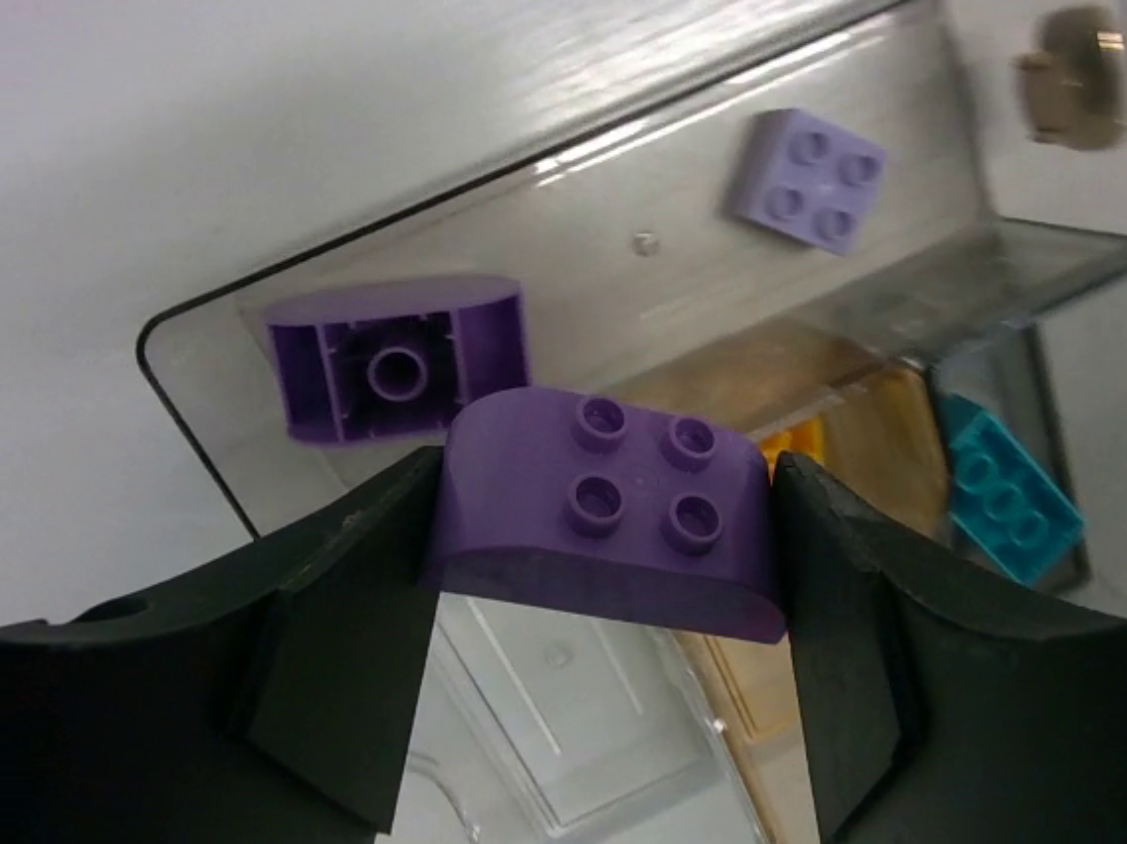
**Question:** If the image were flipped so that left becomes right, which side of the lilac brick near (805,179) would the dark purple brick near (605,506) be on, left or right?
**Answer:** Right

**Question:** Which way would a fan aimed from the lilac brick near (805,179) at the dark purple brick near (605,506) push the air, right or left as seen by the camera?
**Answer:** Left

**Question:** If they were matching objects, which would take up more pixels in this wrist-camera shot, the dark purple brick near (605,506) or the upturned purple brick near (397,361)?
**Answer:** The dark purple brick

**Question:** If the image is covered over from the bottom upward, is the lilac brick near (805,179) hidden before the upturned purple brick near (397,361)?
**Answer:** No

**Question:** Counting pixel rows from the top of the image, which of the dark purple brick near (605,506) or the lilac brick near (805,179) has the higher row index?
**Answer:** The dark purple brick

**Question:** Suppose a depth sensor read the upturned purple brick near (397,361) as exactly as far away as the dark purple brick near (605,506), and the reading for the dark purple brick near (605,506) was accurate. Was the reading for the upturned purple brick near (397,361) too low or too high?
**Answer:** Too low

